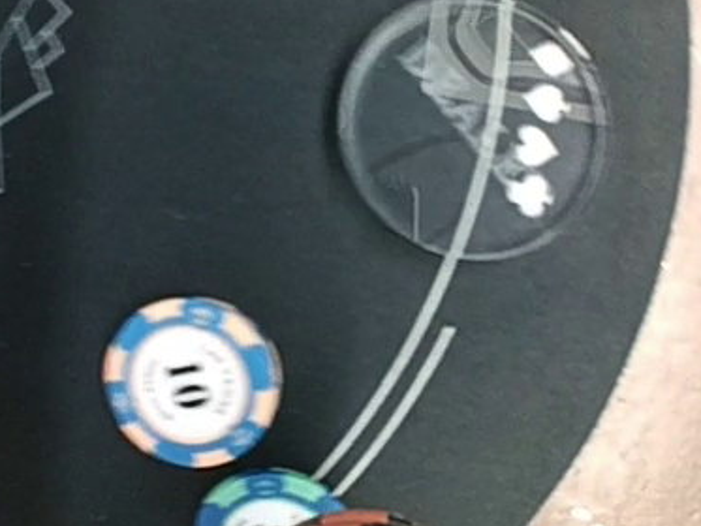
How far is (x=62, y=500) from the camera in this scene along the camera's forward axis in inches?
6.05

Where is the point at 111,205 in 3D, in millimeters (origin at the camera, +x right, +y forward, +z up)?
(-58, 147, 14)

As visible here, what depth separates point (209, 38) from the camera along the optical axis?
0.472 feet

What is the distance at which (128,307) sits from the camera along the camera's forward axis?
149 mm

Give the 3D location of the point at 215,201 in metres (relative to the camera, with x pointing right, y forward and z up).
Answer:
(-0.032, 0.146, 0.014)

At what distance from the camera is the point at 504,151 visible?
0.453ft

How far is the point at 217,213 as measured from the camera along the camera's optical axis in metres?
0.15

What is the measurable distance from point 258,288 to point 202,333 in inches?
0.69

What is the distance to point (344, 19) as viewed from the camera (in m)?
0.14

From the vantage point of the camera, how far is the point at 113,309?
0.15 metres

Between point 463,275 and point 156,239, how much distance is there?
0.240ft

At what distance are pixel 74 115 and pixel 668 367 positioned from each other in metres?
0.16

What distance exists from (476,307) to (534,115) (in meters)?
0.05

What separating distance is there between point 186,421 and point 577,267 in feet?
0.32

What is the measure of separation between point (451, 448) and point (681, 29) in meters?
0.12

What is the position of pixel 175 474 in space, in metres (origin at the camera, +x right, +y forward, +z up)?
(-0.045, 0.152, -0.054)

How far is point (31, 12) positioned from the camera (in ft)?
0.48

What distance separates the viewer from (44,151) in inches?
5.80
